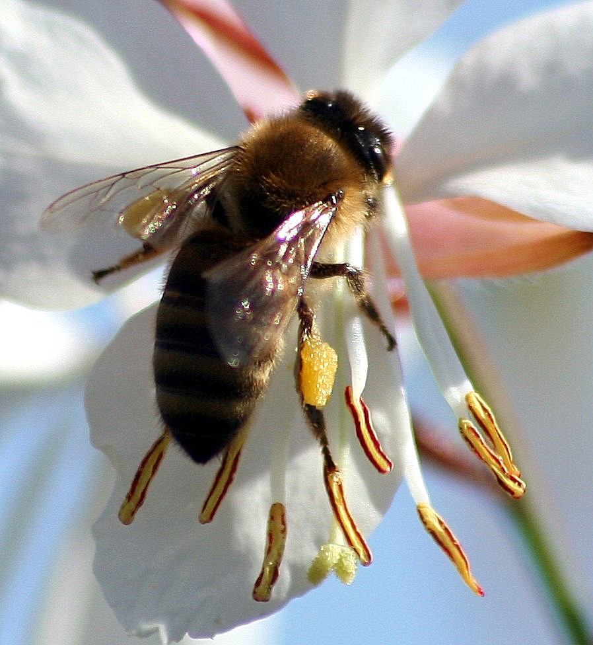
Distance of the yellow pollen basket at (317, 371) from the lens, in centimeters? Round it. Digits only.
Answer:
6
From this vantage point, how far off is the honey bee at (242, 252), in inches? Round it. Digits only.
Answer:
2
